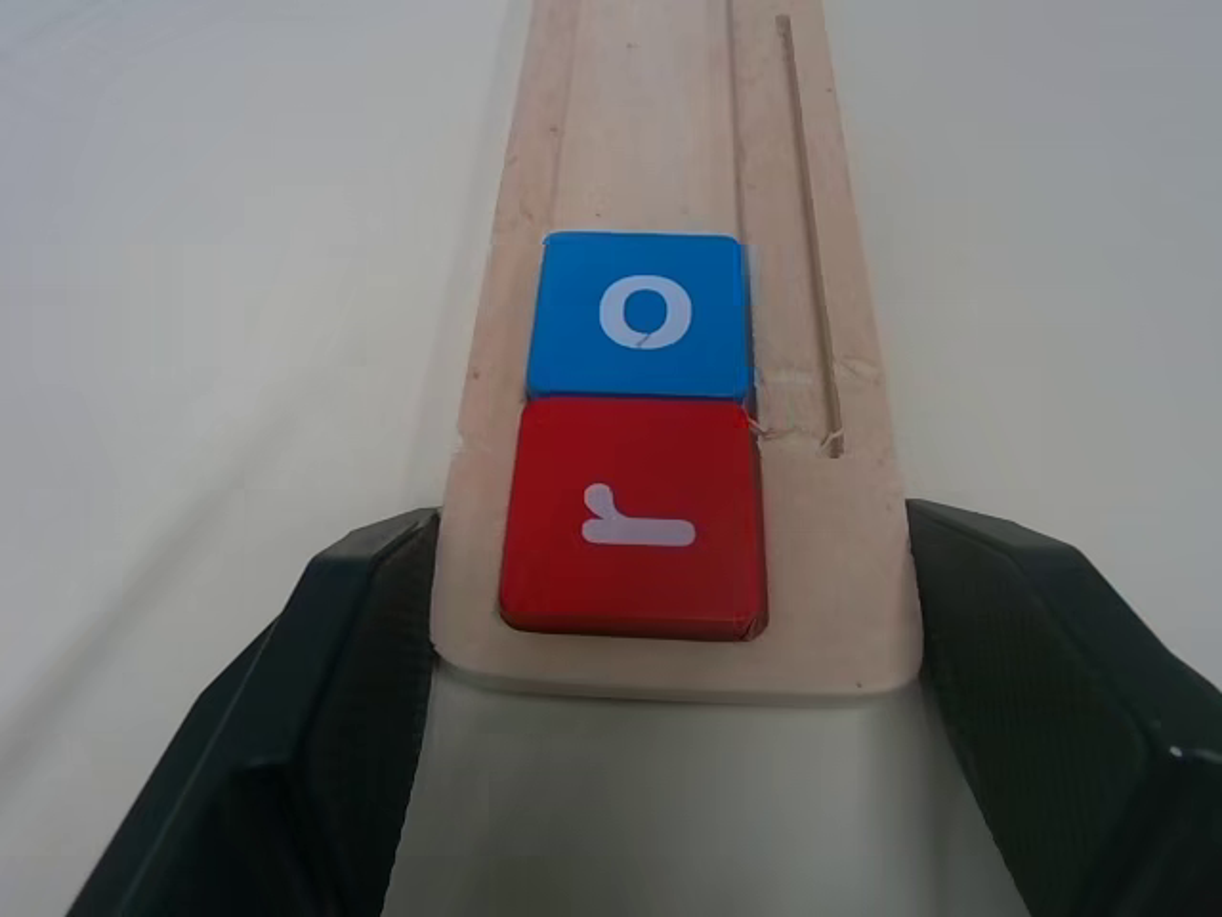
The physical width of the blue letter block comes out to 3 cm.
The blue letter block has a depth from the camera of 11 cm.
